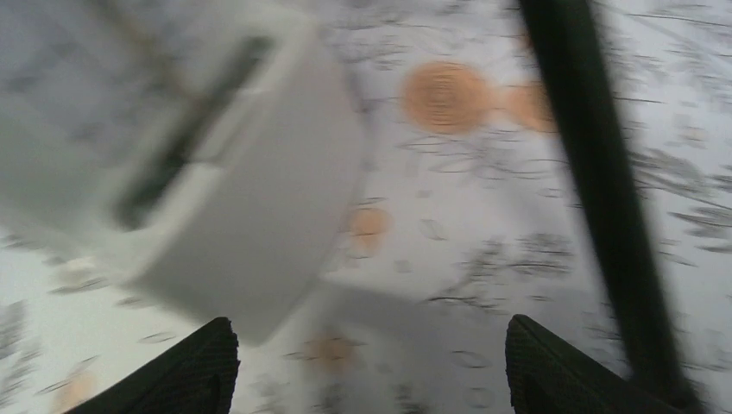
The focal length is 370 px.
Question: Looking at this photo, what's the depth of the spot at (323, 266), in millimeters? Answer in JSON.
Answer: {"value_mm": 135}

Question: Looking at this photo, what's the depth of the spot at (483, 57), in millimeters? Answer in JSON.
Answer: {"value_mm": 166}

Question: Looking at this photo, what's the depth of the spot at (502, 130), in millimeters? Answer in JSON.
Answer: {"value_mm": 151}

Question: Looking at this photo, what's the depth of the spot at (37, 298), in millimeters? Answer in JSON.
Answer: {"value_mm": 140}

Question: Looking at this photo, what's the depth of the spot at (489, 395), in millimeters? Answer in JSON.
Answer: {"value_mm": 115}

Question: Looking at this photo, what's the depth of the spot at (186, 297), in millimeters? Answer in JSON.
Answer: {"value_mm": 87}

